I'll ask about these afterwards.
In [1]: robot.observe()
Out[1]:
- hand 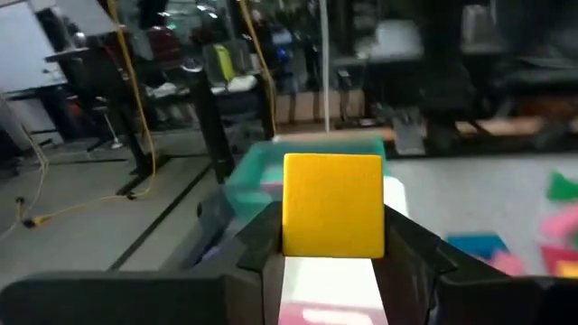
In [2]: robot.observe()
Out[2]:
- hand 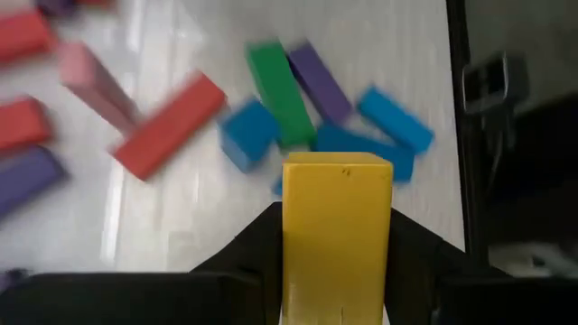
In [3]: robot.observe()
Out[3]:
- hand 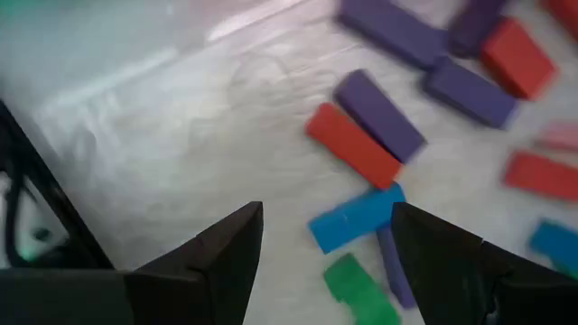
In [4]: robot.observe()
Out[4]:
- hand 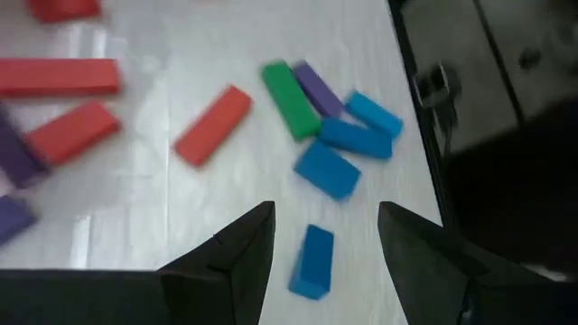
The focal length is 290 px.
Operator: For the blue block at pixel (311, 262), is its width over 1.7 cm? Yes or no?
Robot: yes
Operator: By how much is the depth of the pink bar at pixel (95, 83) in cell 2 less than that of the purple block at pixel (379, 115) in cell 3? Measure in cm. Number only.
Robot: 5.1
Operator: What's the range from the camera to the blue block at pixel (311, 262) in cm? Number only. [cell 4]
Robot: 26.1
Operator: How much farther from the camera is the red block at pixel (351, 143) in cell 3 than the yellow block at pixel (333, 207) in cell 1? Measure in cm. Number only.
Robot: 12.2
